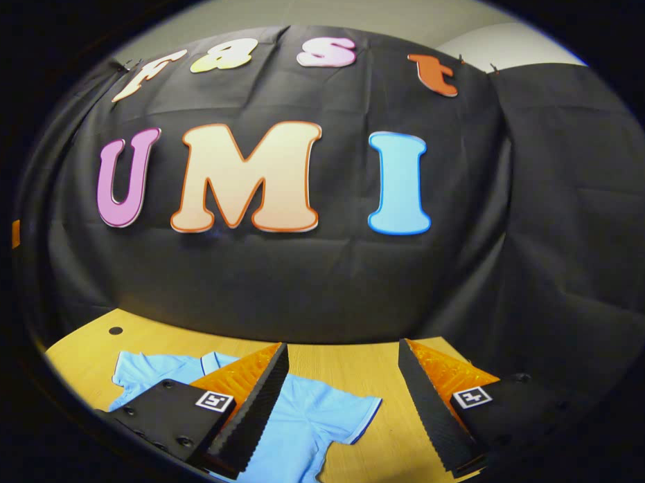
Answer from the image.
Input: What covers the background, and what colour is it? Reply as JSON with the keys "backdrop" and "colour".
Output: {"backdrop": "cloth", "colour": "black"}
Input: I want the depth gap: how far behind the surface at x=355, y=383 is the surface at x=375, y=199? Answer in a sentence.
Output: Subtracting the depth of the surface at x=355, y=383 from that of the surface at x=375, y=199 gives 128 mm.
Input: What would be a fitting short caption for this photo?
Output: Robot gripper above a blue shirt
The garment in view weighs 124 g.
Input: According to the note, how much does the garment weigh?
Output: 124 g
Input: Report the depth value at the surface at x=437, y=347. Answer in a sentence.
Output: From where the picture was taken, the surface at x=437, y=347 is about 475 mm away.
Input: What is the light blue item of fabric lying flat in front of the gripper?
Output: It is a short-sleeved shirt.
